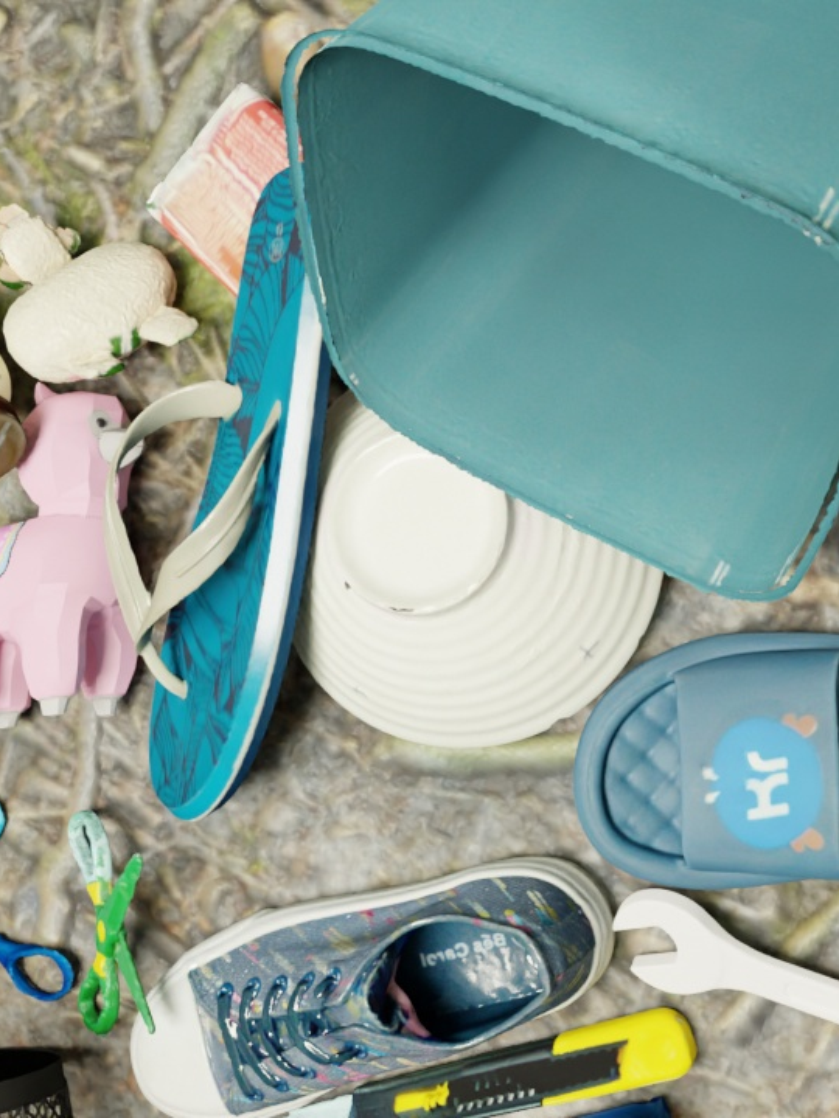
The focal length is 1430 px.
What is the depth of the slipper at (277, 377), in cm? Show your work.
Edges: (289, 173), (165, 808)
Real size across the line of sight ≈ 27.4 cm
Size in pixels = sqrt((289 - 165)^2 + (808 - 173)^2) = 647 px
Distance = focal length * real size / size in pixels = 1430 * 27.4 / 647 = 60.6 cm
